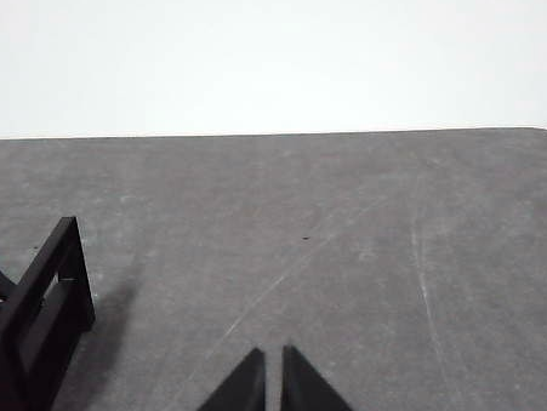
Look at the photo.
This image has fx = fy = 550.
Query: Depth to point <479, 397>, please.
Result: Around 301 mm
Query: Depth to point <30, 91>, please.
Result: Around 694 mm
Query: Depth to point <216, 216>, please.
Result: Around 511 mm
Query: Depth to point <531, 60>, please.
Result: Around 704 mm
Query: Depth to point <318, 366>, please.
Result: Around 323 mm
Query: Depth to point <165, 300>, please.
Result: Around 386 mm
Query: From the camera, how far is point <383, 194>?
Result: Around 556 mm
